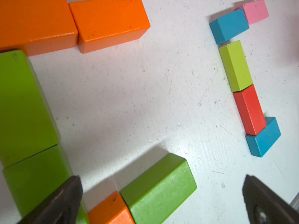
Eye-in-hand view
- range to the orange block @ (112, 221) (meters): 0.117
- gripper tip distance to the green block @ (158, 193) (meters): 0.048
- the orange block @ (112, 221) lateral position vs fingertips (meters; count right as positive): -0.034
